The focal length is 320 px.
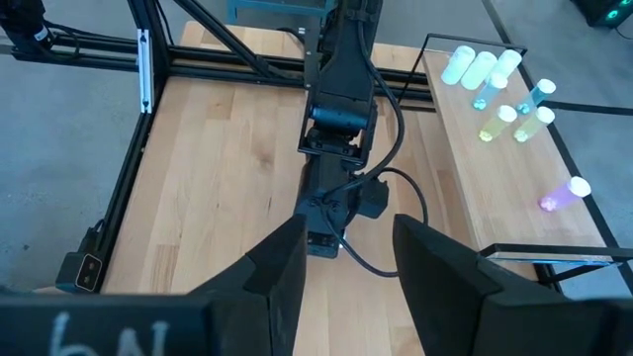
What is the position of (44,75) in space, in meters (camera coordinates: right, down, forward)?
(-1.431, -0.524, 1.651)

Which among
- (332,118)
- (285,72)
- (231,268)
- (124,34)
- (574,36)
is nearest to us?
(231,268)

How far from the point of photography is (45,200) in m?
1.32

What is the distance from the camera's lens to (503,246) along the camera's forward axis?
379 millimetres

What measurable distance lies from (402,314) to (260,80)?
536mm

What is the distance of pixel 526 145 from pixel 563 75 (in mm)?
2543

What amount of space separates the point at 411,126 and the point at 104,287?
641 mm

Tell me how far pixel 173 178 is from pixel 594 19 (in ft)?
12.75

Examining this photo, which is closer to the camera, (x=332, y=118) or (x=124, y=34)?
(x=332, y=118)

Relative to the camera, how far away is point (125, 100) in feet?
5.41

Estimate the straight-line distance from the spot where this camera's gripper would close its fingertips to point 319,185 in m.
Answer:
0.21

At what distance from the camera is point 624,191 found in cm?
188.0

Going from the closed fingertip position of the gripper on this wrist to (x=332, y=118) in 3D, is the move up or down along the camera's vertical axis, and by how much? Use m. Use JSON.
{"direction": "up", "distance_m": 0.080}

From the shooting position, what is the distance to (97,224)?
18.80 inches

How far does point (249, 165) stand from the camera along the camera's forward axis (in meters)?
0.59

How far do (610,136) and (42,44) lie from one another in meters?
2.94

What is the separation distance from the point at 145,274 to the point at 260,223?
18.7 cm

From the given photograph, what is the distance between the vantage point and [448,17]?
2.57 meters

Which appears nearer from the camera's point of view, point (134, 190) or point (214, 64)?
point (134, 190)

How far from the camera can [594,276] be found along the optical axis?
5.037ft

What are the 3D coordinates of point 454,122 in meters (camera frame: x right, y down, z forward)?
(0.232, -0.087, 0.523)

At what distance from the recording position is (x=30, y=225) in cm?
125.6

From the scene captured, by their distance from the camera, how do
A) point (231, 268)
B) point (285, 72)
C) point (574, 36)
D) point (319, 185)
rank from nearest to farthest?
point (231, 268), point (319, 185), point (285, 72), point (574, 36)

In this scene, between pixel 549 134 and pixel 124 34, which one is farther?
pixel 124 34

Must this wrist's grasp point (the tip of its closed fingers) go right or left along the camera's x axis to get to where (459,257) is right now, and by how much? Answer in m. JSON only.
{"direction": "right", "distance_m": 0.022}

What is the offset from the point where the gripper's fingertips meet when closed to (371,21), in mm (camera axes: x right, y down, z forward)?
(50, -182, 225)

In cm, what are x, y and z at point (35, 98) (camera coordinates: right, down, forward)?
(-140.3, -38.3, 156.7)
